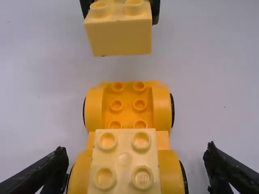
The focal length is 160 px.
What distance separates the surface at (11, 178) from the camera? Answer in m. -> That's 0.060 m.
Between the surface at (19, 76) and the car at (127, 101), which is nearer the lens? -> It looks like the car at (127, 101) is nearer.
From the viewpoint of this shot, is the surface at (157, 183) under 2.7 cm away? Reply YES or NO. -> NO
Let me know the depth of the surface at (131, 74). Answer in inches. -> 6.2 in from the camera.
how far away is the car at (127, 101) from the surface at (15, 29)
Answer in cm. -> About 20.8 cm, straight-line.
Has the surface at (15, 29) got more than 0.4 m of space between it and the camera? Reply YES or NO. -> NO
